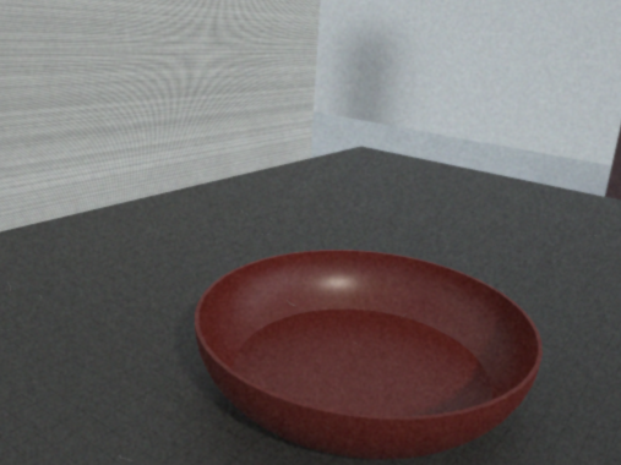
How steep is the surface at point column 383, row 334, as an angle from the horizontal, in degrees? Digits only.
0

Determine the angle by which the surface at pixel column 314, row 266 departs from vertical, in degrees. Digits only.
13

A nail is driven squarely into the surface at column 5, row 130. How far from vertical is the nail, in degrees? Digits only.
90

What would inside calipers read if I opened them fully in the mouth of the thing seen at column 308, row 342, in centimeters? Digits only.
14.3

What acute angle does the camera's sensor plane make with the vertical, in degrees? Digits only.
20

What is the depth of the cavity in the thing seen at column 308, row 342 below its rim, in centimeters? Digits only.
2.8

